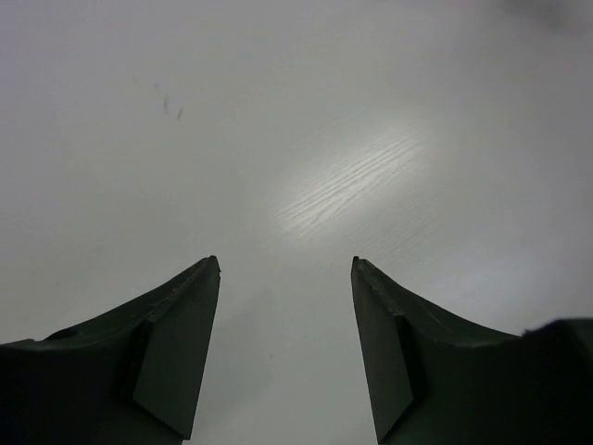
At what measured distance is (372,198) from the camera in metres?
0.38

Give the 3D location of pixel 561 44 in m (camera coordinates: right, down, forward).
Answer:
(0.310, -0.212, 0.427)

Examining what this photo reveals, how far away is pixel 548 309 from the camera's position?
1.294 feet

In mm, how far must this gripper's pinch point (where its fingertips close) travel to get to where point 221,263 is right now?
217

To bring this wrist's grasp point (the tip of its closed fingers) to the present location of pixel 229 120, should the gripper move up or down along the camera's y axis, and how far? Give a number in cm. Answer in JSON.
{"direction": "up", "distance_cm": 12.2}

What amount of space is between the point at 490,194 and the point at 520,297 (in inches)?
4.58

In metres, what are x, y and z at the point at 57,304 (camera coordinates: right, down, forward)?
(-0.223, 0.075, 0.332)

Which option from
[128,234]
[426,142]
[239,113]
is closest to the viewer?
[128,234]

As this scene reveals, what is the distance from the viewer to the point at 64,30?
0.35 metres

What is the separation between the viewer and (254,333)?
35.2 centimetres

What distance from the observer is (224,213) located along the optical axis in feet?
1.17

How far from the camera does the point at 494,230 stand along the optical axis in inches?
15.51

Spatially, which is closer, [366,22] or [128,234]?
[128,234]

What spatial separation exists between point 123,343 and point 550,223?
1.509 ft

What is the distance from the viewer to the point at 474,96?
1.330 feet

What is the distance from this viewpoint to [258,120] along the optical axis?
0.37 meters

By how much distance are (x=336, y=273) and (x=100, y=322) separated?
0.30 m

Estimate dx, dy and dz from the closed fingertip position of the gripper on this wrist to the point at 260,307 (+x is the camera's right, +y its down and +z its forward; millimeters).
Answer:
(-32, 64, 206)

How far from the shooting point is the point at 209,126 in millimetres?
363

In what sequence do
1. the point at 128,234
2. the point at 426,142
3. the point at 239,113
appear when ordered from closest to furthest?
the point at 128,234, the point at 239,113, the point at 426,142

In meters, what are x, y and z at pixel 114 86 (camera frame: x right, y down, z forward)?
(-0.183, -0.134, 0.354)

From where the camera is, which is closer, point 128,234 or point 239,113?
point 128,234

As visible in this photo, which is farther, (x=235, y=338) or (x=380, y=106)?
(x=380, y=106)

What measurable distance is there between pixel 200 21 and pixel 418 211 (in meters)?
0.30

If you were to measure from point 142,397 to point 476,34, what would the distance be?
1.582 ft

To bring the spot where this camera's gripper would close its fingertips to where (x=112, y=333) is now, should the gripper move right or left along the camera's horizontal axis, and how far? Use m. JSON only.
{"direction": "left", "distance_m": 0.033}

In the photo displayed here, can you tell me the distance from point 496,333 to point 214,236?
30.4 centimetres
